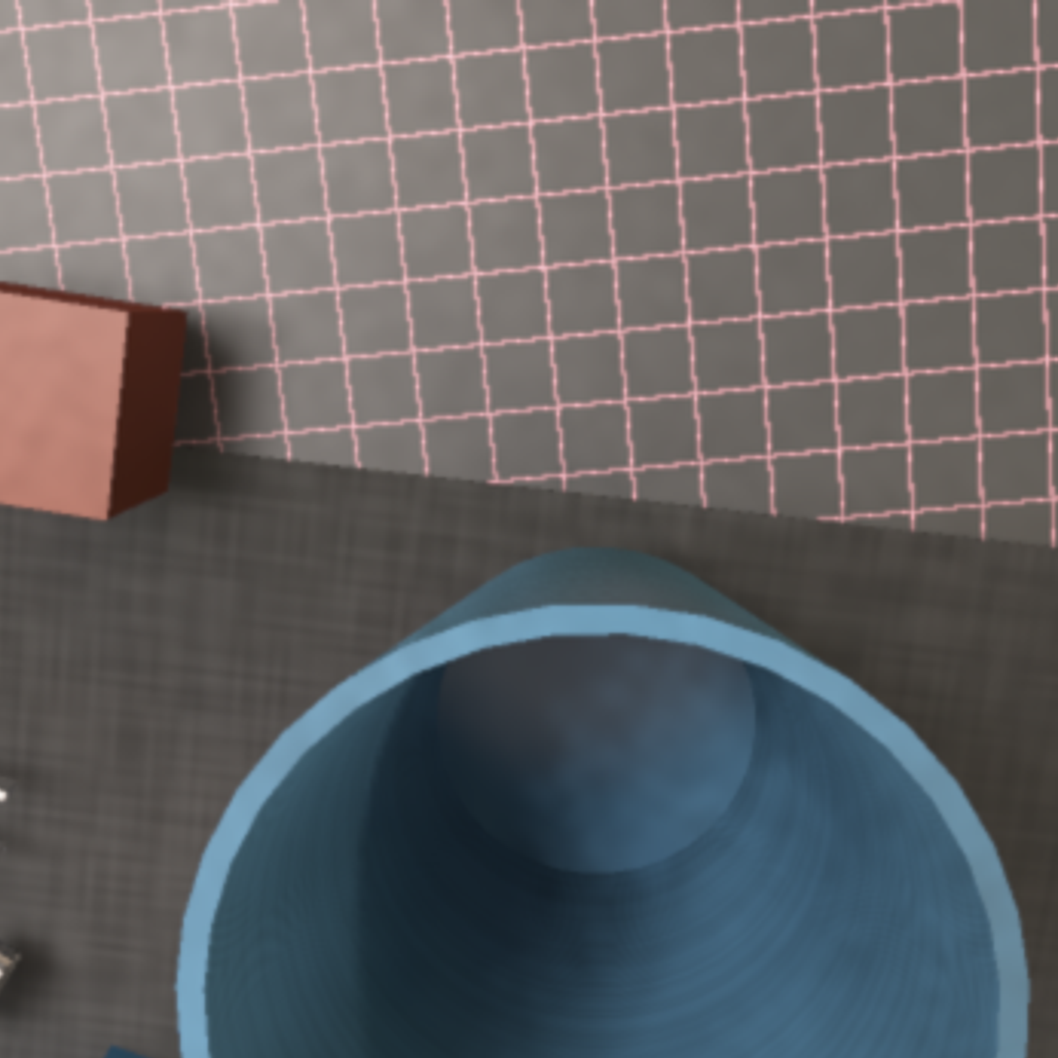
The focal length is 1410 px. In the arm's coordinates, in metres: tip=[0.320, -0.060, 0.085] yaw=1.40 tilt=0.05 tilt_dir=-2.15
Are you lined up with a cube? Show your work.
Cube: at (41, 395)
Where the gripper would land: (575, 568)
Error right in the picture ~ -0.081 m
Error up in the picture ~ 0.036 m
Picture right, in the arm's axes = (cos(yaw), sin(yaw)) = (cos(1.40), sin(1.40)) = (0.170, 0.985)
Picture up, in the arm's axes = (-sin(yaw), cos(yaw)) = (-0.985, 0.170)
Move = error right * picture right + error up * picture up = -0.081 * (0.170, 0.985) + 0.036 * (-0.985, 0.170) = (-0.049, -0.074) m
Goal = tip + move = (0.320, -0.060) + (-0.049, -0.074) = (0.271, -0.134) m
Length of the move = sqrt((-0.049)**2 + (-0.074)**2) = 0.089 m
Lined up (within 0.02 m)? 0.089 >= 0.02, so no
